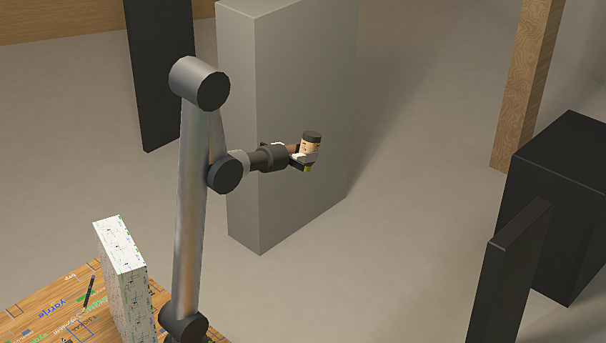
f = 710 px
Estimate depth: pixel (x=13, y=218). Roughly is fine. Approx. 3.0 meters.
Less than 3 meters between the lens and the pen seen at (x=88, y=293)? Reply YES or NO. YES.
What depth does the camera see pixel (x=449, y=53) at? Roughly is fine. Approx. 4.4 meters.
